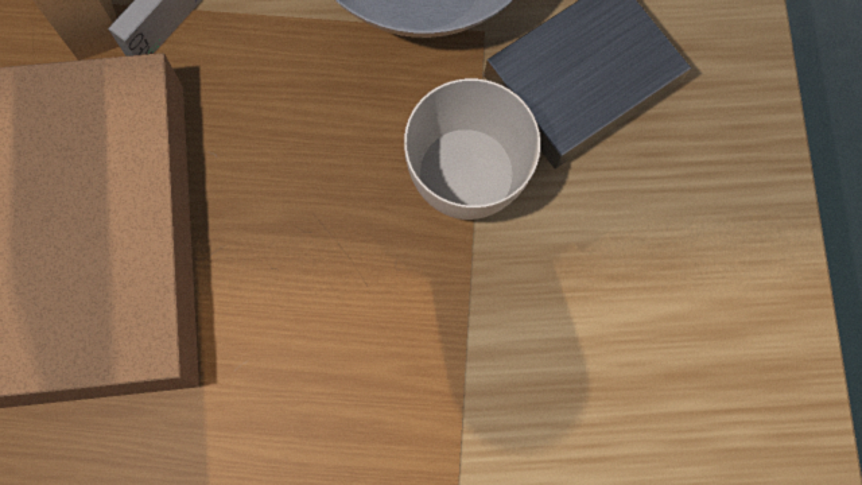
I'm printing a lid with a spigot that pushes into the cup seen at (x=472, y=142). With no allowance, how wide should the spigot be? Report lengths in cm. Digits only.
7.4
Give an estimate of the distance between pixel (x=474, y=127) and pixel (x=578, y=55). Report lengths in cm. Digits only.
7.6
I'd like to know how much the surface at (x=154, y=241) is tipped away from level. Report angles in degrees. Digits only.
0
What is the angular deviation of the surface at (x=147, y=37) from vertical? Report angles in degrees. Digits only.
0
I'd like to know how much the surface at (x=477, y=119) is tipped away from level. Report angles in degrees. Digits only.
76
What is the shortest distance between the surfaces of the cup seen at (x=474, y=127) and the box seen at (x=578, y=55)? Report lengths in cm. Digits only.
1.2
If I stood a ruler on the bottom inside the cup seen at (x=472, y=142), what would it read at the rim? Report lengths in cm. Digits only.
5.6
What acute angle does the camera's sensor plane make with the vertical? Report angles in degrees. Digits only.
76
